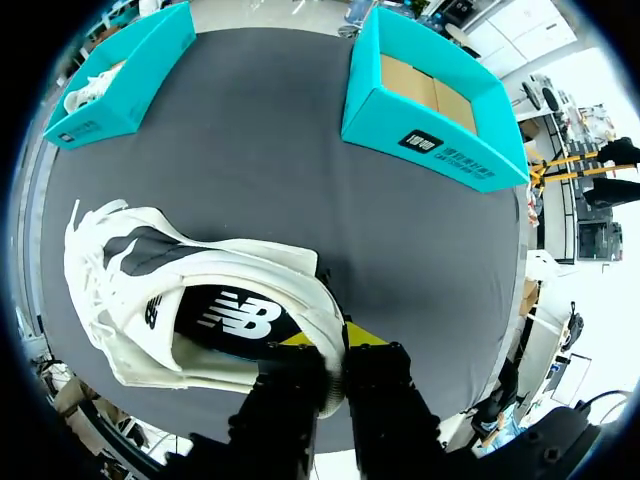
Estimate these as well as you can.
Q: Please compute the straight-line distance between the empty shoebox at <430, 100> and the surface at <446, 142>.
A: It's about 21.6 cm.
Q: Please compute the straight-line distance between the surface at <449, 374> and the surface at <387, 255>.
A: It's about 36.5 cm.
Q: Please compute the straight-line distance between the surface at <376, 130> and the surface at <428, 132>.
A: It's about 7.6 cm.
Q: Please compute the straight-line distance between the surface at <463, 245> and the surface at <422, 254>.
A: It's about 11.8 cm.
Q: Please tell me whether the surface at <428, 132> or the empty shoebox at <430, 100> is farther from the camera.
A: The empty shoebox at <430, 100> is farther.
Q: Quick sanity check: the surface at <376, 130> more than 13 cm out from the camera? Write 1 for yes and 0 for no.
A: 1
